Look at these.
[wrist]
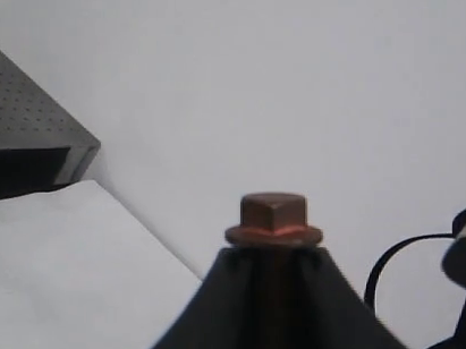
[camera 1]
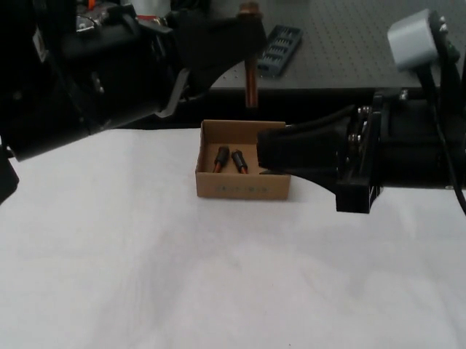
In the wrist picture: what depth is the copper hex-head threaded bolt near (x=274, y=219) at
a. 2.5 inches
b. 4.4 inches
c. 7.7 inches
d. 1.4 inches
b. 4.4 inches
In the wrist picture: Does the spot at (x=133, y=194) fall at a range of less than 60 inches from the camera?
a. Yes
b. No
a. Yes
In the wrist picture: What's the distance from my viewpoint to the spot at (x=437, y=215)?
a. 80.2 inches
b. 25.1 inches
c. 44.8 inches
b. 25.1 inches
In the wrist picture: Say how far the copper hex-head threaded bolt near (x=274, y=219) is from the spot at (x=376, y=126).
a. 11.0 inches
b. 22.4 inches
b. 22.4 inches
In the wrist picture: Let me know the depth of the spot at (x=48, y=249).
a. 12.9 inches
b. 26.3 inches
b. 26.3 inches
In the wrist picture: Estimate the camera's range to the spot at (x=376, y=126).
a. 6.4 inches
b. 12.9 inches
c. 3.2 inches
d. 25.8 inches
d. 25.8 inches
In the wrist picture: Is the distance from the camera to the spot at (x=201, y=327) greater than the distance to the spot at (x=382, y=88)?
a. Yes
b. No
b. No
